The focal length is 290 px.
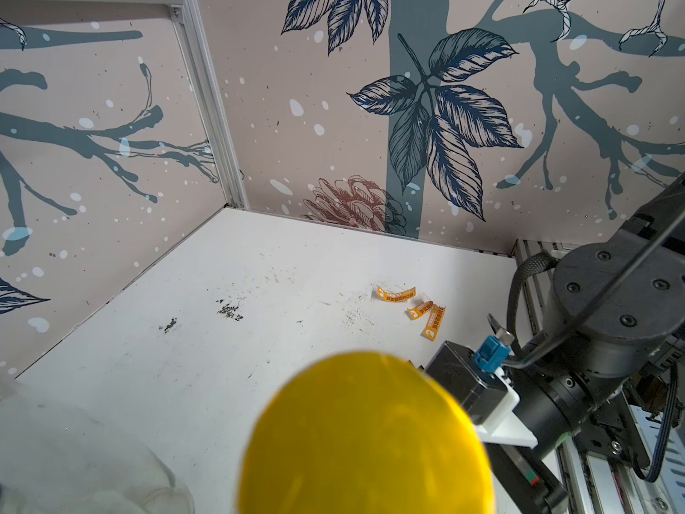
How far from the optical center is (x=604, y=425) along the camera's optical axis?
1.092ft

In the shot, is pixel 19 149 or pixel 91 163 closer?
pixel 19 149

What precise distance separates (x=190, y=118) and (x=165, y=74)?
0.089 m

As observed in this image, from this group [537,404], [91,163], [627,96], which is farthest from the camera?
[91,163]

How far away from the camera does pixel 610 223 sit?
1.794ft

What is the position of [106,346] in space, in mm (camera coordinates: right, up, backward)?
(-362, -129, -470)

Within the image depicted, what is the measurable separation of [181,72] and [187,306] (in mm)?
460

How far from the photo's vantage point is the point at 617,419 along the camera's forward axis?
1.100ft

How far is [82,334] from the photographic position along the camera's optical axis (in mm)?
488

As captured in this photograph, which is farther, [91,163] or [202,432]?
[91,163]

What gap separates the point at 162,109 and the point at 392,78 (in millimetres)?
464

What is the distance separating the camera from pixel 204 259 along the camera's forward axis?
2.028 feet

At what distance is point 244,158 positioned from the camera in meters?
0.753

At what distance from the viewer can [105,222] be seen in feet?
1.797

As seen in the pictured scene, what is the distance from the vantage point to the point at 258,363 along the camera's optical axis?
434mm

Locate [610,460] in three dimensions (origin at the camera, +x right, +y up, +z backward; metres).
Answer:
(0.306, -0.217, -0.314)

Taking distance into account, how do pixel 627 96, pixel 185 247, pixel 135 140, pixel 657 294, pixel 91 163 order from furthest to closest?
pixel 185 247 → pixel 135 140 → pixel 91 163 → pixel 627 96 → pixel 657 294

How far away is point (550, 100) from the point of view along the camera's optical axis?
0.451 meters

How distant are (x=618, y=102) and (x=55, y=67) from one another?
2.828 feet

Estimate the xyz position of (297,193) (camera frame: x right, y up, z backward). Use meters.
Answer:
(-0.114, 0.154, -0.757)

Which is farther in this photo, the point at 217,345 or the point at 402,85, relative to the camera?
the point at 402,85

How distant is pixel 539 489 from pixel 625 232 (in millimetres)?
157

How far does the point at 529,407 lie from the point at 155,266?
65.8 cm
